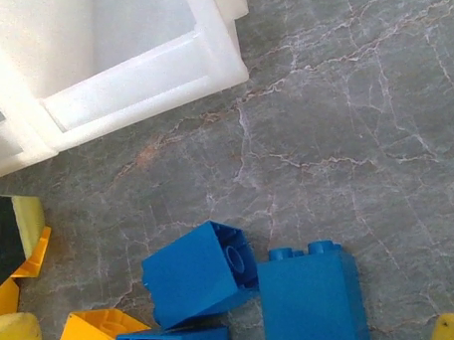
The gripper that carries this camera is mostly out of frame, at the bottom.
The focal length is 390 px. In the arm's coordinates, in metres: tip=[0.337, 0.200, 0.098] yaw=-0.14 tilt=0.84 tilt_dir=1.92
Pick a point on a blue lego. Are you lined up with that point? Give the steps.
Blue lego: pixel (316, 328)
Spot straight below the gripper: (301, 320)
Error right in the picture ≈ 0.005 m
Error up in the picture ≈ -0.002 m
Picture right, in the arm's axes = (cos(yaw), sin(yaw)) = (cos(-0.14), sin(-0.14)) = (0.990, -0.140)
Picture up, in the arm's axes = (-sin(yaw), cos(yaw)) = (0.140, 0.990)
Move = error right × picture right + error up × picture up = 0.005 × (0.990, -0.140) + (-0.002) × (0.140, 0.990) = (0.005, -0.003) m
Target = tip + move = (0.337, 0.200) + (0.005, -0.003) = (0.342, 0.197) m
Distance to move = √(0.005² + (-0.003)²) = 0.006 m
Lined up (within 0.02 m)? 0.006 < 0.02, so yes
